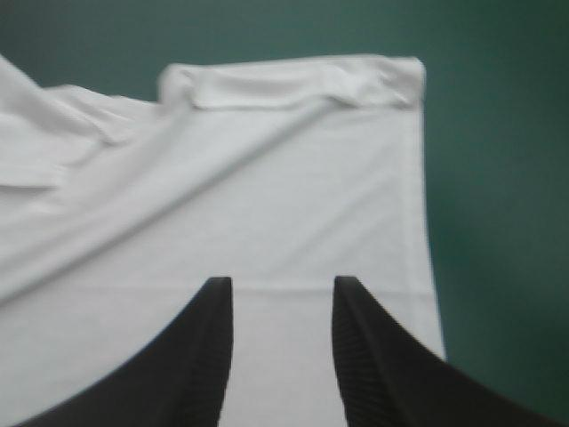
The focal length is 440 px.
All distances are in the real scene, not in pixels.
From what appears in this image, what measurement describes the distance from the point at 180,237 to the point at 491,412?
13.10 inches

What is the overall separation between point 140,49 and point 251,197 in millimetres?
210

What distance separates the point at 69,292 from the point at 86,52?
0.253m

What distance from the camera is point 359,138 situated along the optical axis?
0.442 m

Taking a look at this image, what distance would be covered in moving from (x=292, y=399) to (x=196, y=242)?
14.4cm

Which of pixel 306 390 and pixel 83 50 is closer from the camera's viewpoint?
pixel 306 390

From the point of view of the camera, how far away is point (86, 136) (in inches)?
15.66

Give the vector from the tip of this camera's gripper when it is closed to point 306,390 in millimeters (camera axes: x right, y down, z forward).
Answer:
(17, 116, 208)

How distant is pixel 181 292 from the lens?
1.156 ft

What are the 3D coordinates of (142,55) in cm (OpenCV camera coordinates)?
(-14.5, -14.3, 46.5)

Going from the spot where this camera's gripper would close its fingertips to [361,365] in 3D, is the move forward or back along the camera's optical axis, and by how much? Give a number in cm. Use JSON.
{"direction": "back", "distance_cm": 3.3}

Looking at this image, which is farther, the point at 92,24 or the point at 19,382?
the point at 92,24

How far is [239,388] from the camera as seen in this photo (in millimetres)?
323

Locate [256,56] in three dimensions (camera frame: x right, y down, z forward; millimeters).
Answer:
(-26, -147, 477)

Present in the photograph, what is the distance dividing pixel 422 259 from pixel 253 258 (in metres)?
0.147

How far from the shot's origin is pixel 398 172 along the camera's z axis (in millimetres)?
427

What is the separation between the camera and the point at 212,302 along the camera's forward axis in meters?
0.098

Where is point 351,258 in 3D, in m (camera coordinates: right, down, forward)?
(0.061, 0.058, 0.381)

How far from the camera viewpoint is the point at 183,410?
0.068 metres

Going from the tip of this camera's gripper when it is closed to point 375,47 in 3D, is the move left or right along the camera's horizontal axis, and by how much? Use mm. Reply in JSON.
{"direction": "right", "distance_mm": 106}

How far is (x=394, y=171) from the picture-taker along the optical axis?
42.7cm

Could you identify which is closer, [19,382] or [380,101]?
[19,382]

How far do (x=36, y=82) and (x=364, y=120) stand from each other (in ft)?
1.071

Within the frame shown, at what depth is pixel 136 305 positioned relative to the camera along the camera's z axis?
34.4cm

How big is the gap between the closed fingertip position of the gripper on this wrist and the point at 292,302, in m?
0.245
